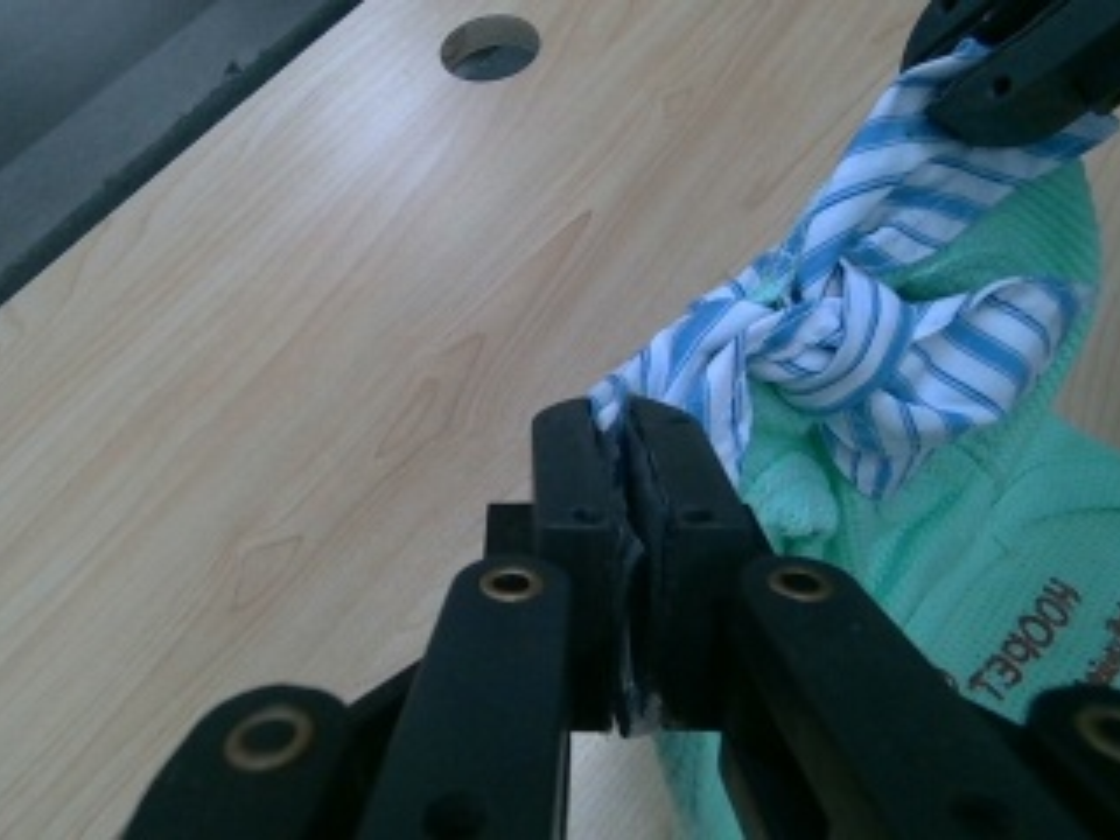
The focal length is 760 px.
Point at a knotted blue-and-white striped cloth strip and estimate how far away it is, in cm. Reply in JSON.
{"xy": [908, 372], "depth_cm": 11.3}
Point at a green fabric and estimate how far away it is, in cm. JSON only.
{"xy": [1055, 568], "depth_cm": 22.1}
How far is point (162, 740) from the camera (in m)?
0.232
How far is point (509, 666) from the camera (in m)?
0.060
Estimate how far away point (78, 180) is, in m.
1.140
